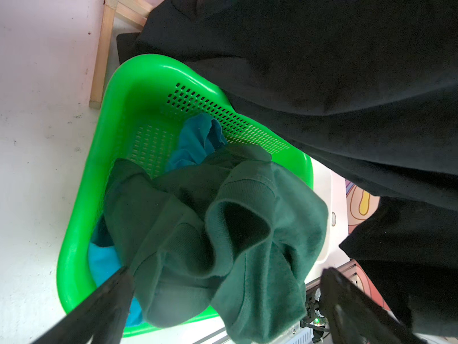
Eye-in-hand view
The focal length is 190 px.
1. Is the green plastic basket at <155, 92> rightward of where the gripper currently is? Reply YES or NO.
NO
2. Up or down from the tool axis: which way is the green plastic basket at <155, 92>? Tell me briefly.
It's up in the gripper's frame.
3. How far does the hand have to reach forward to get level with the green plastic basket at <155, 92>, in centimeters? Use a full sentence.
The forward distance from the fingertips along the gripper's axis to the green plastic basket at <155, 92> is 19.3 centimeters.
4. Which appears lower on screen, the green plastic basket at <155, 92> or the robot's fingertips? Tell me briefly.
In the shot, the robot's fingertips appear lower than the green plastic basket at <155, 92>.
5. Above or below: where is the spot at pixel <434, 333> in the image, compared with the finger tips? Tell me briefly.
The spot at pixel <434, 333> appears below the finger tips in the image.
